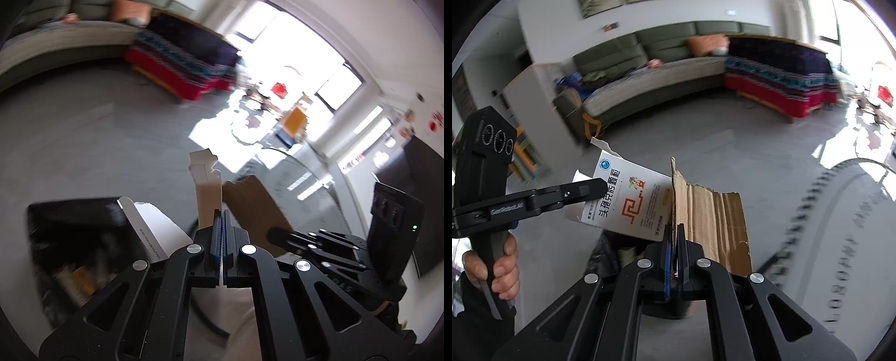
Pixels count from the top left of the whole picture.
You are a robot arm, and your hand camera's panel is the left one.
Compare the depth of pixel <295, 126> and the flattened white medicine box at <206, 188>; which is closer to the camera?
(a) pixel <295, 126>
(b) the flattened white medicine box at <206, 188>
b

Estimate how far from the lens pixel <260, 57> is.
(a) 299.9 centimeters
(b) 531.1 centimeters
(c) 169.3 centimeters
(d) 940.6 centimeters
a

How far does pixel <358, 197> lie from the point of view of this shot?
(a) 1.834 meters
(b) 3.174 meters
a

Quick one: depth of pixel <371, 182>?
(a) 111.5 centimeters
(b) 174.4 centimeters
b

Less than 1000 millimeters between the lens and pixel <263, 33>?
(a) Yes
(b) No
b

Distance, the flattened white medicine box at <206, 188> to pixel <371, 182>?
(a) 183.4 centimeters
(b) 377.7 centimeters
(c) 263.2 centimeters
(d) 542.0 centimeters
c

